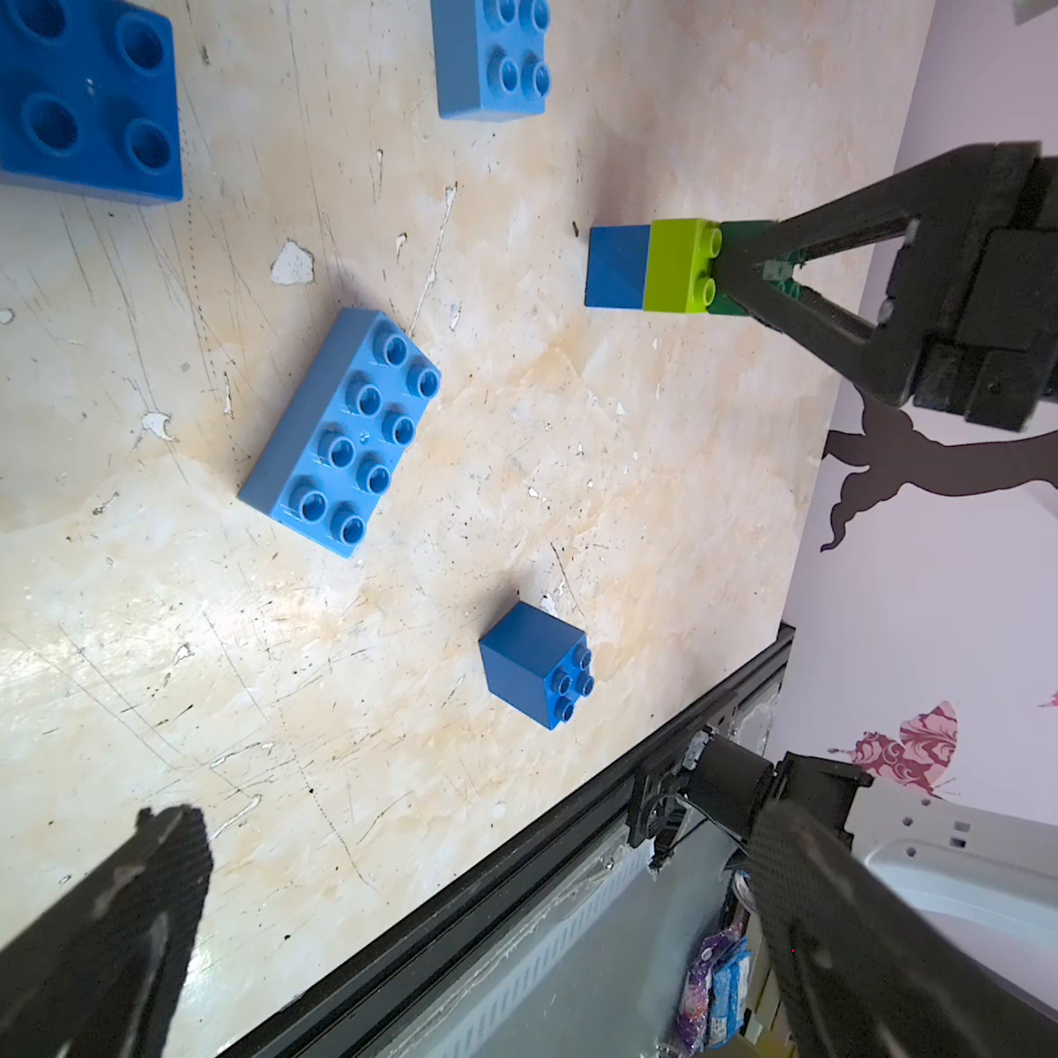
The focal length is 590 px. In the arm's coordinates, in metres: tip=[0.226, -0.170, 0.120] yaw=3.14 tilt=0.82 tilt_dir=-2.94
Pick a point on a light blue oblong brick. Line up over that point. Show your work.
Light blue oblong brick: at (343, 430)
Going straight down, the gripper lands at: (189, 610)
Offset right in the image ≈ 0.042 m
Offset up in the image ≈ 0.045 m
Image right, in the arm's axes = (cos(yaw), sin(yaw)) = (cos(3.14), sin(3.14)) = (-1.000, 0.002)
Image up, in the arm's axes = (-sin(yaw), cos(yaw)) = (-0.002, -1.000)
Move = offset right × image right + offset up × image up = 0.042 × (-1.000, 0.002) + 0.045 × (-0.002, -1.000) = (-0.042, -0.045) m
Target = tip + move = (0.226, -0.170) + (-0.042, -0.045) = (0.184, -0.215) m
Distance to move = √((-0.042)² + (-0.045)²) = 0.062 m
Already lined up (within 0.02 m)? 0.062 ≥ 0.02, so no
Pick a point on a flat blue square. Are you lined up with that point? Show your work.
Flat blue square: at (78, 91)
Going straight down, the gripper lands at: (189, 610)
Offset right in the image ≈ -0.012 m
Offset up in the image ≈ 0.112 m
Image right, in the arm's axes = (cos(yaw), sin(yaw)) = (cos(3.14), sin(3.14)) = (-1.000, 0.002)
Image up, in the arm's axes = (-sin(yaw), cos(yaw)) = (-0.002, -1.000)
Move = offset right × image right + offset up × image up = -0.012 × (-1.000, 0.002) + 0.112 × (-0.002, -1.000) = (0.012, -0.112) m
Target = tip + move = (0.226, -0.170) + (0.012, -0.112) = (0.238, -0.282) m
Distance to move = √(0.012² + (-0.112)²) = 0.113 m
Lined up (within 0.02 m)? 0.113 ≥ 0.02, so no
